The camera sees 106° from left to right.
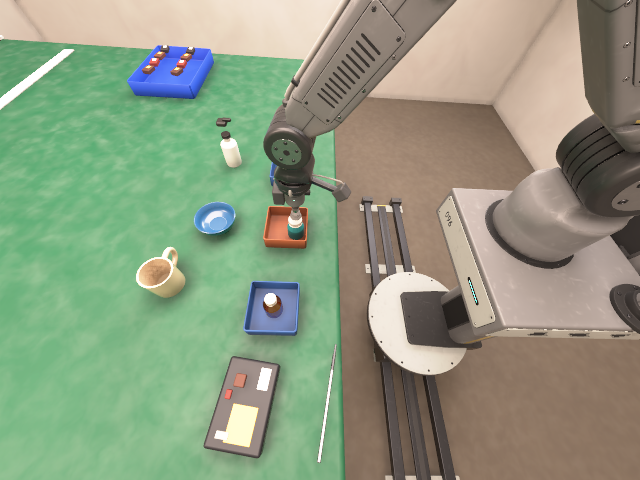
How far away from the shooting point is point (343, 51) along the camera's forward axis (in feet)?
0.776

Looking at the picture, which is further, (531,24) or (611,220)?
(531,24)

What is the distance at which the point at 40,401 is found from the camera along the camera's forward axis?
40.4 cm

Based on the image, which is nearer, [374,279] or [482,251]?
[482,251]

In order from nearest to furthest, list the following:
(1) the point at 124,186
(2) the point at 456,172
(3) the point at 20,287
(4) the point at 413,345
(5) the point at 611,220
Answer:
(5) the point at 611,220 < (3) the point at 20,287 < (1) the point at 124,186 < (4) the point at 413,345 < (2) the point at 456,172

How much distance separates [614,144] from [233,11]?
100.61 inches

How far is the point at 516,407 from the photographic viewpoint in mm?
1102

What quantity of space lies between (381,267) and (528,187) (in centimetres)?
105.2

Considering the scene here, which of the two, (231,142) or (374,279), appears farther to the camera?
(374,279)

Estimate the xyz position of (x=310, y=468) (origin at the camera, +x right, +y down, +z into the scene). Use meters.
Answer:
(-0.015, 0.361, 0.379)

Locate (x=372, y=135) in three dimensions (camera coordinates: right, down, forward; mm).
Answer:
(463, -921, 2114)

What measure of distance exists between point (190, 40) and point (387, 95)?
1.851 m

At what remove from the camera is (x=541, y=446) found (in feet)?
3.386

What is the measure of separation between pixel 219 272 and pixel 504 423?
4.556ft

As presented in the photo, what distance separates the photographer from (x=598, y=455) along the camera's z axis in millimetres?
1027

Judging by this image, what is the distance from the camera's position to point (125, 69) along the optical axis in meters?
0.980

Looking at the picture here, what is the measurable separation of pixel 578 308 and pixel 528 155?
2.307 m

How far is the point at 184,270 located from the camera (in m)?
0.540

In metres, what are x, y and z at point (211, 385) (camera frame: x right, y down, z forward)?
(-0.194, 0.260, 0.429)

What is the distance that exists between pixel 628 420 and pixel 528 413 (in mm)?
465

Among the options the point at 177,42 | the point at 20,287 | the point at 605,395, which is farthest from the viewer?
the point at 177,42

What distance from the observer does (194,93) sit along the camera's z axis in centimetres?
88.6

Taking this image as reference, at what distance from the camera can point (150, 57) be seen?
957mm
